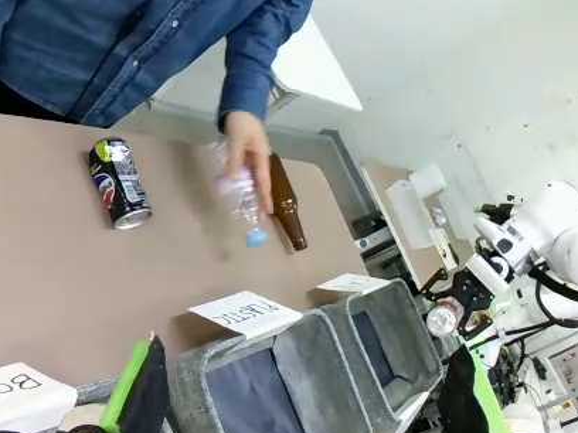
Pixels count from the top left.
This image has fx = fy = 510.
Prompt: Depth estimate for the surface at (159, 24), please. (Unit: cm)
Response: Around 63.5 centimetres.

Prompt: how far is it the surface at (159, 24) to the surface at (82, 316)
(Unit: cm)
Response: Straight line: 38.4 centimetres.

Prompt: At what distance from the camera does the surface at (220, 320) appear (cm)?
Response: Around 60.6 centimetres.

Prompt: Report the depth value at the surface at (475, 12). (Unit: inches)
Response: The depth is 124.1 inches.

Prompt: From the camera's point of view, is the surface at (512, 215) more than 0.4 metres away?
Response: yes

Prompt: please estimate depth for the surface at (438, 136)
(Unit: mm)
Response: Looks like 3705 millimetres.

